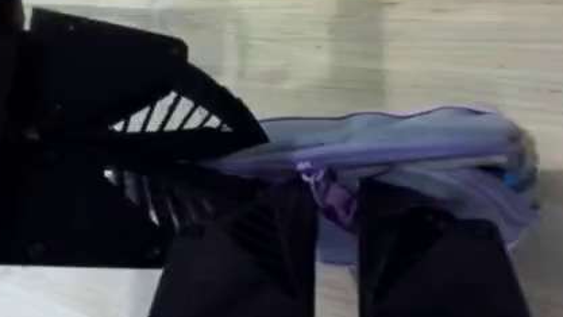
1. Can you tell me which is farther away, the bag near (434, 147) or point (536, 201)?
point (536, 201)
2. Does point (448, 53) fall at a range of less than 60 cm from the camera? True or false?
true
3. Depth of point (543, 95) from the viewer? Roughly is fine.
24 cm
4. Tell me the distance between point (536, 201) and point (448, 53). Roughly is fine.
9 cm
5. I want to know how far point (62, 165) is from the camera. Roughly is fine.
17 cm
6. Where along the depth axis is point (516, 7), counting from the camera? Roughly is fine.
25 cm
